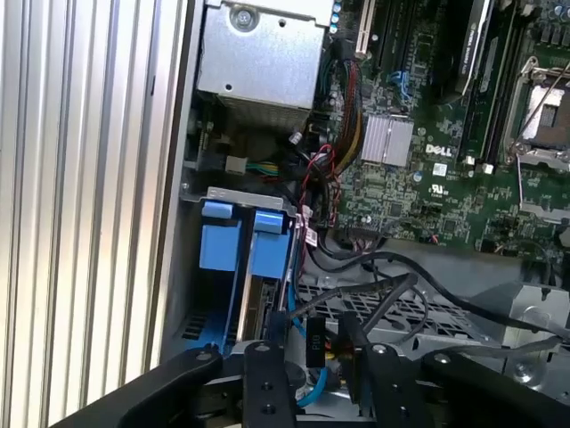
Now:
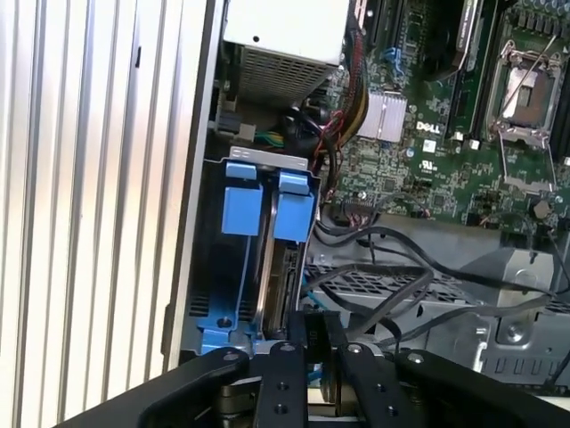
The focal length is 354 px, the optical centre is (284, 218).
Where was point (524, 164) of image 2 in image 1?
[548, 188]
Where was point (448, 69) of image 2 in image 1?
[454, 94]
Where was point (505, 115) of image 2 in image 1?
[525, 136]
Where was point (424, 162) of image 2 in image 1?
[434, 186]
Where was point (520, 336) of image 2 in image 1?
[529, 377]
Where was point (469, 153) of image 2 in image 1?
[484, 177]
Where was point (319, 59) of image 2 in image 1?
[290, 104]
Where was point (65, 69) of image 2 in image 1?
[86, 101]
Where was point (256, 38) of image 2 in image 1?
[228, 86]
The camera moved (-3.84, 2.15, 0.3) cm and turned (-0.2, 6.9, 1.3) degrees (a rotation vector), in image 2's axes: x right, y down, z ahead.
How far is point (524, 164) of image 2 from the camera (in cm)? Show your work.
Match in image 1: (548, 188)
Lens distortion: small
Without the rotation = (548, 188) rotated by (0.2, -6.9, -1.3) degrees = (486, 184)
Shift in x = 486 - 524 = -38 px
Pixels from centre = 486 - 284 = 202 px
Depth = (focal length * move right - pixels from centre * move ahead) / shift = (354 * (-3.84) - 202 * 0.3) / (-38) = (-1359.36 - 60.6) / (-38) = -1419.96 / (-38) = 37.4 cm
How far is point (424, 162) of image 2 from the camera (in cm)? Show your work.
Match in image 1: (434, 186)
Lens distortion: small
Without the rotation = (434, 186) rotated by (0.2, -6.9, -1.3) degrees = (385, 183)
Shift in x = 385 - 424 = -39 px
Pixels from centre = 385 - 284 = 101 px
Depth = (focal length * move right - pixels from centre * move ahead) / shift = (354 * (-3.84) - 101 * 0.3) / (-39) = (-1359.36 - 30.3) / (-39) = -1389.66 / (-39) = 35.6 cm
